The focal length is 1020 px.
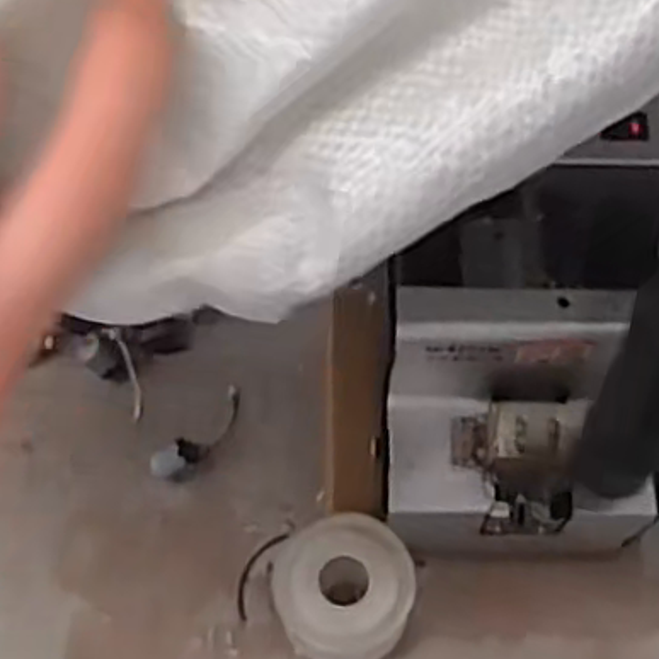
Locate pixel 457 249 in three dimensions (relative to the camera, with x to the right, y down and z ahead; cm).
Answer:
(5.8, -3.6, 47.2)

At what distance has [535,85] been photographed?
8.33 inches

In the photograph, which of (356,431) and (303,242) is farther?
(356,431)

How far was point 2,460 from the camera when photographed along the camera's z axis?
547 mm

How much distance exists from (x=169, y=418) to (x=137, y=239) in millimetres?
338

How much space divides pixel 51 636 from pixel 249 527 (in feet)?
0.372

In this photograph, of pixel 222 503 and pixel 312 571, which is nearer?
pixel 312 571

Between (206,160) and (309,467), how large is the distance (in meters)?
0.337

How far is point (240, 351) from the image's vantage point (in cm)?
57.7

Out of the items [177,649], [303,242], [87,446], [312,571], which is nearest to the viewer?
[303,242]

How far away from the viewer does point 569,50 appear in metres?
0.210

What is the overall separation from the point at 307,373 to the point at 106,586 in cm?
15.7

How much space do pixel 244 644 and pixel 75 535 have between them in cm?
10.9

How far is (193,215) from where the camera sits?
0.235 m

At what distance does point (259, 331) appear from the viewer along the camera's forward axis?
1.907 feet

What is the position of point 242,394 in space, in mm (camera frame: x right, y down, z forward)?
(-48, 36, 566)

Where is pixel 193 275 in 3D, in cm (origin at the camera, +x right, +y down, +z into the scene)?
(-3.0, -1.2, 22.9)

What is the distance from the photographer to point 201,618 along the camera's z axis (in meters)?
0.507

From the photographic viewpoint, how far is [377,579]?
1.485ft

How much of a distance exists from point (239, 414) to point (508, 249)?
0.180 m

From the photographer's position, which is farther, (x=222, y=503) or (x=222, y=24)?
(x=222, y=503)

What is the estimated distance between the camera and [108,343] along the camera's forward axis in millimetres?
558

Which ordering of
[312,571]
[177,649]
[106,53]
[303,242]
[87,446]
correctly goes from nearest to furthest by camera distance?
[106,53] < [303,242] < [312,571] < [177,649] < [87,446]
